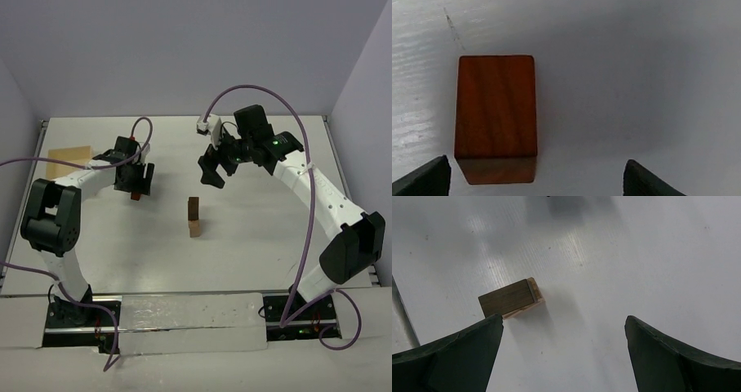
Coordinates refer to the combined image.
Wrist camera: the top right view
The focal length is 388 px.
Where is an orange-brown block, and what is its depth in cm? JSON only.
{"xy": [497, 117], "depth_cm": 14.3}
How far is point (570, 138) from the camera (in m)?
0.17
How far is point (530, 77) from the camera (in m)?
0.15
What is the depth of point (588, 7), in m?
0.15
